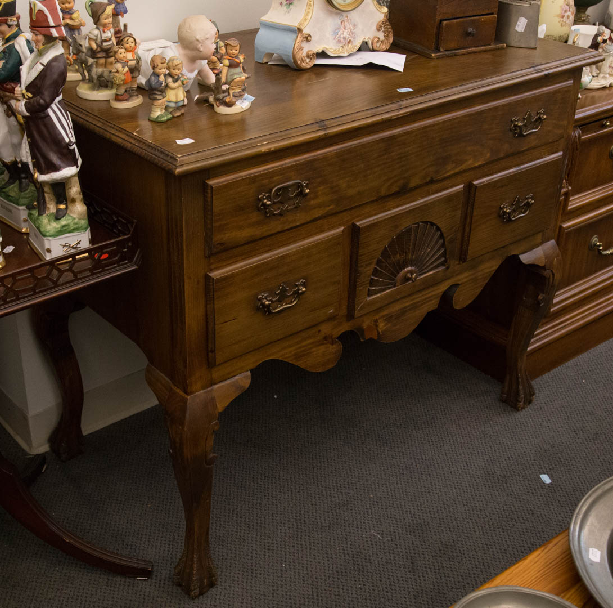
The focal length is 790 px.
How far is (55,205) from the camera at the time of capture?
126 cm

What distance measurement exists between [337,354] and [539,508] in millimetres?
694

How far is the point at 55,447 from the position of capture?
1.95 meters

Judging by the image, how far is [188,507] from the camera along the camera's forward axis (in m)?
1.51

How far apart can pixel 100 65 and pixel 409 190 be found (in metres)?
0.61

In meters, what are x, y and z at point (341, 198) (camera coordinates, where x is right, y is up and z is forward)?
(0.06, 0.19, 1.41)

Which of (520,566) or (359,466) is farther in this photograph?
(359,466)

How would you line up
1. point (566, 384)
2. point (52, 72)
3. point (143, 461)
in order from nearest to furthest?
point (52, 72) → point (143, 461) → point (566, 384)

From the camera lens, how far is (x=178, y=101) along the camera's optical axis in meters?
1.32

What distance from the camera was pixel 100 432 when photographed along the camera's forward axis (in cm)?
205

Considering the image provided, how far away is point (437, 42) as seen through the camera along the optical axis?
1.69 metres

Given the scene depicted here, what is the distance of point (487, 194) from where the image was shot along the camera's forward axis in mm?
1690

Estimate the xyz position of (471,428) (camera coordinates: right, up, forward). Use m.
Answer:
(0.45, -0.34, 2.12)

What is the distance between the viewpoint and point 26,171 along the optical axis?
135cm

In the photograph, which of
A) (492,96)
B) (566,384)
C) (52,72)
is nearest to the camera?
(52,72)

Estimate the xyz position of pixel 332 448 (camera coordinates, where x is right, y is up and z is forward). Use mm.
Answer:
(67, -373, 2021)

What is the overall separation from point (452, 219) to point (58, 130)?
32.8 inches

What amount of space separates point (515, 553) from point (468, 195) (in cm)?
80

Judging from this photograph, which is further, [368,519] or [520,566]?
[368,519]

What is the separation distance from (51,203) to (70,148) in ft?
0.32

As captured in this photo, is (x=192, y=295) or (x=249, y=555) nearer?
(x=192, y=295)

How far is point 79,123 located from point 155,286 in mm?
301

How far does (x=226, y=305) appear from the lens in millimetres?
1328
